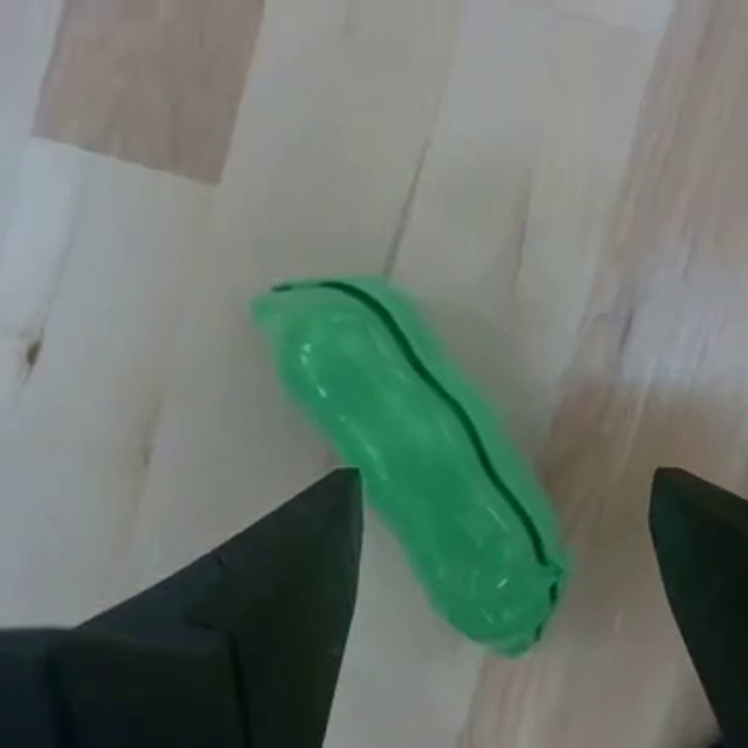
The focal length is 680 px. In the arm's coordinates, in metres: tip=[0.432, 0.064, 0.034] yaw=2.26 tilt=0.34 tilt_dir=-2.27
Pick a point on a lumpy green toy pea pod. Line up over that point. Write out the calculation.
Lumpy green toy pea pod: at (408, 422)
Where the gripper would land: (507, 472)
Gap right in the picture ≈ -0.019 m
Gap up in the picture ≈ 0.009 m
Picture right, in the arm's axes = (cos(yaw), sin(yaw)) = (cos(2.26), sin(2.26)) = (-0.636, 0.772)
Picture up, in the arm's axes = (-sin(yaw), cos(yaw)) = (-0.772, -0.636)
Move = gap right × picture right + gap up × picture up = -0.019 × (-0.636, 0.772) + 0.009 × (-0.772, -0.636) = (0.005, -0.020) m
Goal = tip + move = (0.432, 0.064) + (0.005, -0.020) = (0.437, 0.044) m
Distance to move = √(0.005² + (-0.020)²) = 0.021 m
Lined up already (within 0.02 m)? 0.021 ≥ 0.02, so no
